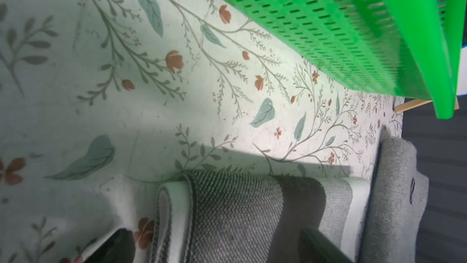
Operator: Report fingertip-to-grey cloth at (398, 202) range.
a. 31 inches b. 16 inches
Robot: b
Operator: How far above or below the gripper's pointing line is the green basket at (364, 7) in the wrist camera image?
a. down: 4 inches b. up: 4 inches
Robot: b
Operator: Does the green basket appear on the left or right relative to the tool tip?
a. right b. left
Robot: a
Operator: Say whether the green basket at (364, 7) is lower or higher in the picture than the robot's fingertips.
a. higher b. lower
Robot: a
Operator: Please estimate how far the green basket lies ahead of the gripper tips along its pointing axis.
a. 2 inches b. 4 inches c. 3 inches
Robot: a
